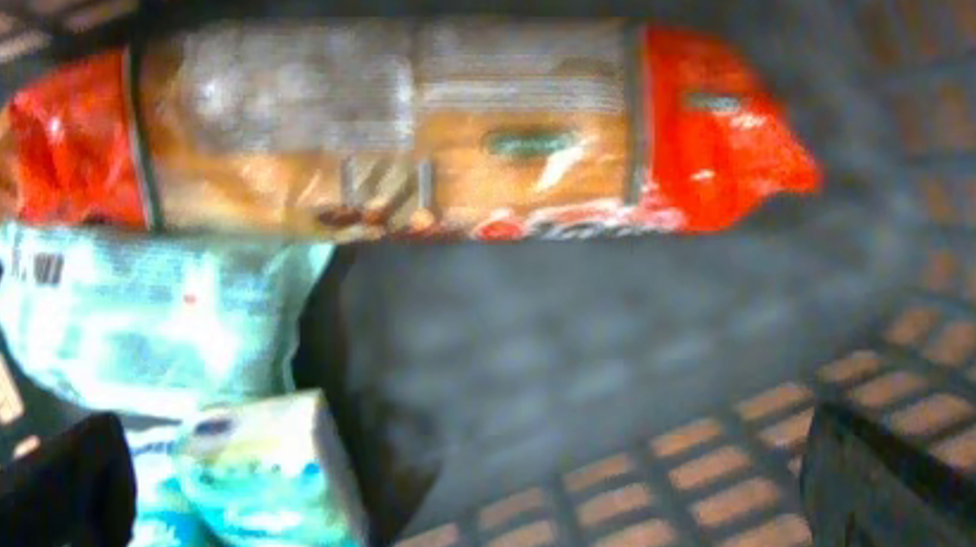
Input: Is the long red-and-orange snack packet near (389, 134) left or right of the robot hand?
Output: left
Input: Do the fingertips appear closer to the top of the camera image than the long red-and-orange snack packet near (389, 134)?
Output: no
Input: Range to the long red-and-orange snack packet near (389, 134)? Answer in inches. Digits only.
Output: 10.7
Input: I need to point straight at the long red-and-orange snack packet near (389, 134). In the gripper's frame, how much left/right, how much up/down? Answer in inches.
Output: 1.1 to the left and 1.3 down
